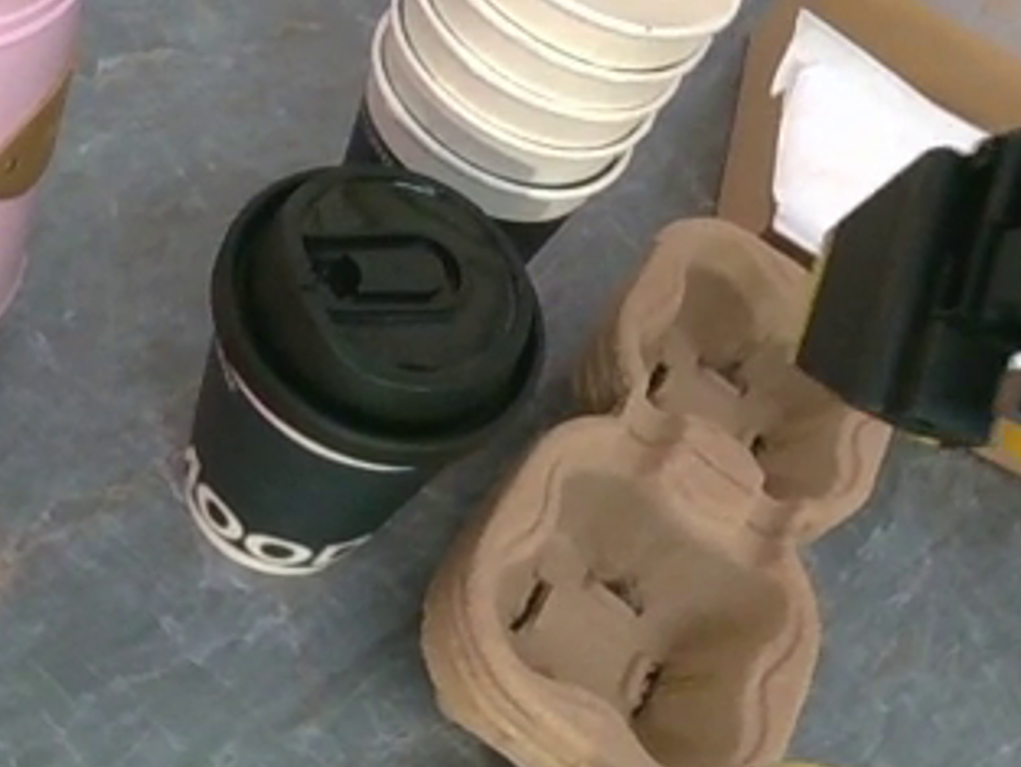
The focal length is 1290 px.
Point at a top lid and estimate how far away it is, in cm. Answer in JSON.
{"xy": [386, 295], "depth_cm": 31.9}
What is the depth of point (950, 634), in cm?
50.7
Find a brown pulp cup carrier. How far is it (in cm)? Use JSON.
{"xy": [624, 605], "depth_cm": 40.7}
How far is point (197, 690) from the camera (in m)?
0.371
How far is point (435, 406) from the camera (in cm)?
31.6
